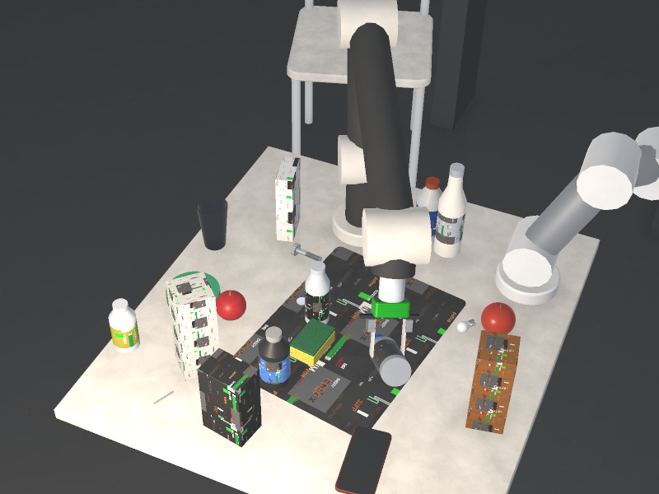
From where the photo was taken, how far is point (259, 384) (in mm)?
1848

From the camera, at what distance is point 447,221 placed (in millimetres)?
2212

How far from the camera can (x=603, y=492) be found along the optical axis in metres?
2.559

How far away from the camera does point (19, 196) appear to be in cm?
337.3

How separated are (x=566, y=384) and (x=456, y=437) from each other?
0.988m

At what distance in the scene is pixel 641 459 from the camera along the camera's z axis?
8.650 feet

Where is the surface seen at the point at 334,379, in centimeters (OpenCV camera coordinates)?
(1.0, 25.9, 201.7)

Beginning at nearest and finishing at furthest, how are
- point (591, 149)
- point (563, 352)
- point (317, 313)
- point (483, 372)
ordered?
point (483, 372) < point (591, 149) < point (317, 313) < point (563, 352)

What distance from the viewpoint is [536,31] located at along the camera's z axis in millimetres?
4204

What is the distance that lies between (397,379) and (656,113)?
2.319 meters

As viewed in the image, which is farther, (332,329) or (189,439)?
(332,329)

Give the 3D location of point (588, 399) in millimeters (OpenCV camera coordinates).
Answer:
(700, 413, 2778)

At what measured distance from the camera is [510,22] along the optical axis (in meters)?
4.255

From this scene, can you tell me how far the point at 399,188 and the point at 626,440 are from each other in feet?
3.898

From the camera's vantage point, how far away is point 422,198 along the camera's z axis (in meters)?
2.256

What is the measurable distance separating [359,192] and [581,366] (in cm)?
100.5

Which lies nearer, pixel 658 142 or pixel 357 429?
pixel 357 429
